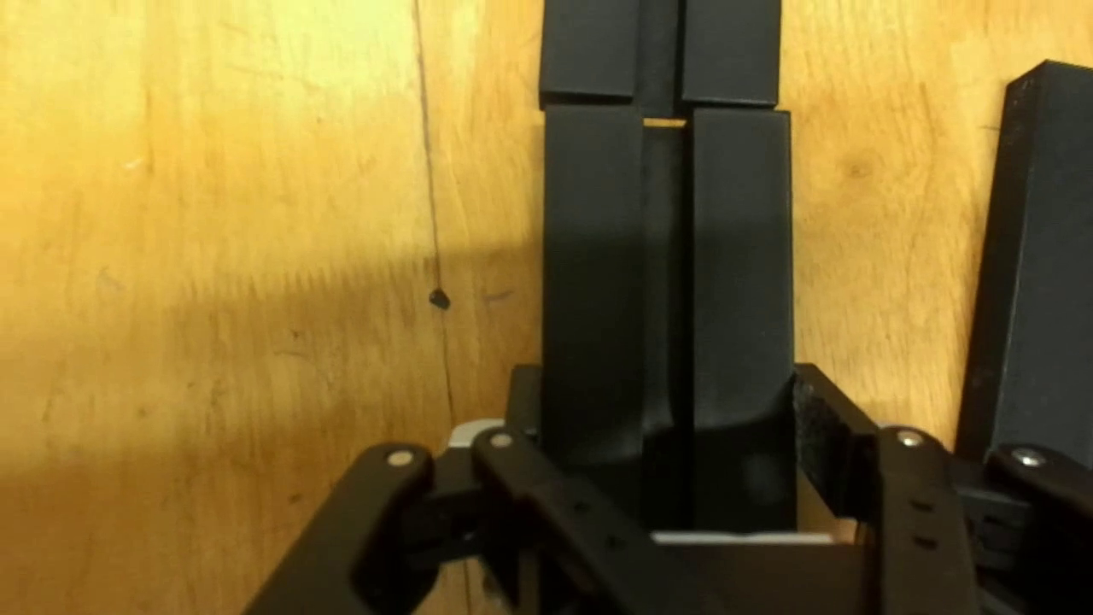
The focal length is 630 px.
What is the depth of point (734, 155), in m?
0.16
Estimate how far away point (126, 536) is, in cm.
16.7
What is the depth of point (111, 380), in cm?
17.1
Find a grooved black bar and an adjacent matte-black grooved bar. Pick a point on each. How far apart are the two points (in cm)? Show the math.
Grooved black bar: at (730, 28), depth ≈ 16.5 cm
Adjacent matte-black grooved bar: at (593, 293), depth ≈ 15.5 cm
Offset in the image plane ≈ 7.9 cm
Depth offset = 16.5 - 15.5 = 1.0 cm
Total distance = √(offset in the image plane² + depth offset²) = √(7.9² + 1.0²) = 8.0 cm
